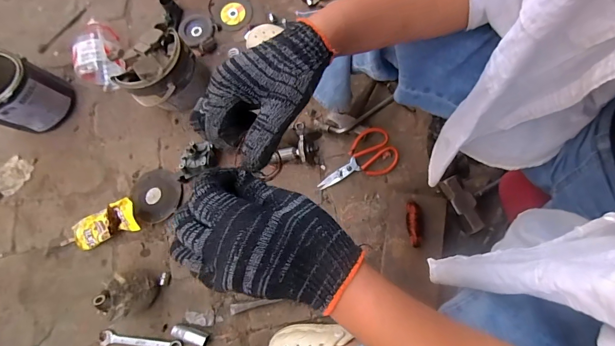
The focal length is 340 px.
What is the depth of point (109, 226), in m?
0.746
